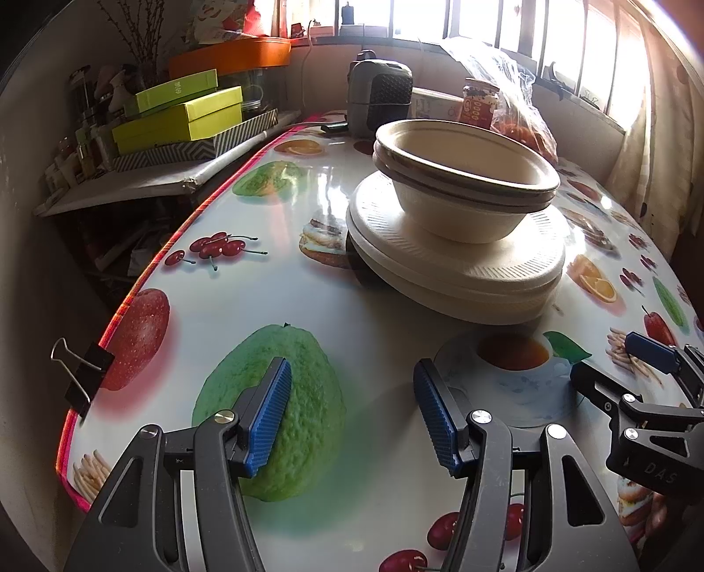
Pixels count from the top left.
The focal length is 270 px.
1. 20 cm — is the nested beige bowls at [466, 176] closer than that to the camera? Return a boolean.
true
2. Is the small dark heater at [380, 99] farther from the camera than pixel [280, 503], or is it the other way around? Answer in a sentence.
In this photo, of the small dark heater at [380, 99] and pixel [280, 503], the more distant one is the small dark heater at [380, 99].
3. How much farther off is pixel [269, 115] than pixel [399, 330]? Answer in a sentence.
The depth gap between pixel [399, 330] and the farther pixel [269, 115] is 29.5 cm.
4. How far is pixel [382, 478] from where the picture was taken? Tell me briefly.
The picture puts pixel [382, 478] at a depth of 9.4 cm.
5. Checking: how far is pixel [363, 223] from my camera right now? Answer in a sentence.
From where the picture was taken, pixel [363, 223] is about 17.5 cm away.
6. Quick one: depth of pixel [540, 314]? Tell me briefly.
Looking through the camera, pixel [540, 314] is about 14.2 cm away.
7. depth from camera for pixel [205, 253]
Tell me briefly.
Pixel [205, 253] appears at a camera distance of 18.3 cm.
